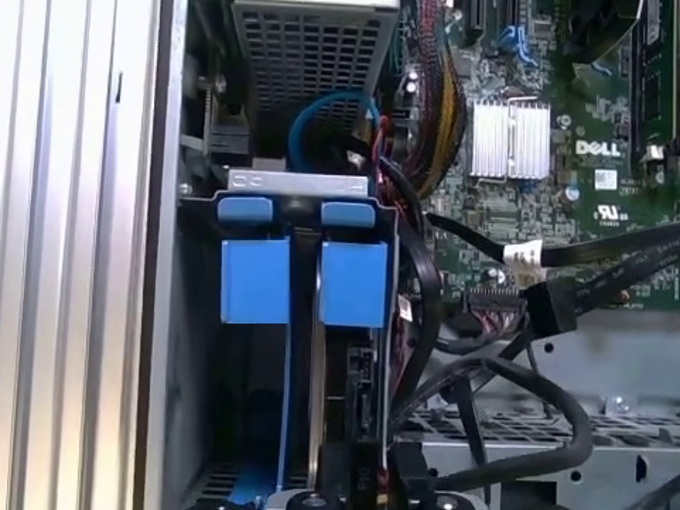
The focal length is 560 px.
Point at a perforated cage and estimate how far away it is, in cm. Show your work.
Pixel: (306, 55)
Endpoints: (248, 61), (380, 69)
Apparent size = √((380 - 248)² + (69 - 61)²) = 132 px
Actual size ≈ 4.9 cm
Distance = focal length · actual size / apparent size = 560 · 4.9 / 132 = 20.8 cm
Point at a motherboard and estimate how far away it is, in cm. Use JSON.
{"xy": [632, 165], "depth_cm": 32.0}
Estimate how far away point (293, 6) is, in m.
0.170
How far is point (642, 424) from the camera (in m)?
0.298
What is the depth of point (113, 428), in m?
0.321
